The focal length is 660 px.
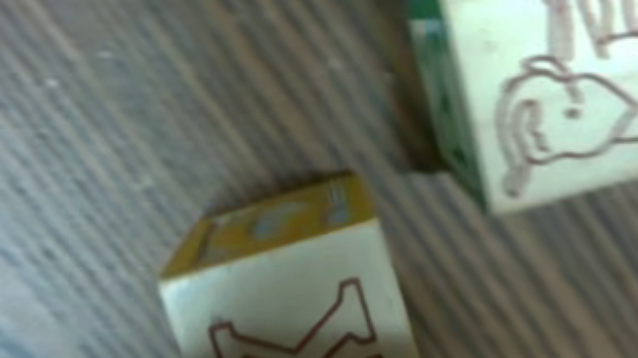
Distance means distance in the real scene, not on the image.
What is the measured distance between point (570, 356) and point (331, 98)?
0.064 meters

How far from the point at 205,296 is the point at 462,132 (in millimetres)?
40

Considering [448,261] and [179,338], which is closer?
[179,338]

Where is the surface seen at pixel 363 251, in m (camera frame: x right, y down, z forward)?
(0.006, 0.010, 0.086)

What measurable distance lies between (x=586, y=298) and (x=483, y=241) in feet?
0.072

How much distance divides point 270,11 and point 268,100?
14 millimetres

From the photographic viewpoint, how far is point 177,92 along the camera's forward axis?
0.355ft

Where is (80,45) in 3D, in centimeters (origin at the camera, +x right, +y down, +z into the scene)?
(-3.9, -2.2, 10.6)

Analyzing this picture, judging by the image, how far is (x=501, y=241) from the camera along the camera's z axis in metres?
0.114

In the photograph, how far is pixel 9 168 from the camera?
11.0cm

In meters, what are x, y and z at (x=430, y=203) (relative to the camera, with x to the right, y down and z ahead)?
(0.019, 0.004, 0.113)

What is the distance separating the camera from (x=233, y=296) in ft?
0.288

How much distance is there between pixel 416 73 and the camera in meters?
0.108

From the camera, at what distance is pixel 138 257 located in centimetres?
11.4

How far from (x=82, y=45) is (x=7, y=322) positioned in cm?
5.1

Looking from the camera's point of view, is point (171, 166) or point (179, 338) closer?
point (179, 338)

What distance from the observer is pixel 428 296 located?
0.116m

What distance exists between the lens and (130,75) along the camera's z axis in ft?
0.353

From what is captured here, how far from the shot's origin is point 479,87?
0.079 metres

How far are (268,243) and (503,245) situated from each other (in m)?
0.046

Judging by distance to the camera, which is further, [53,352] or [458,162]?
[53,352]
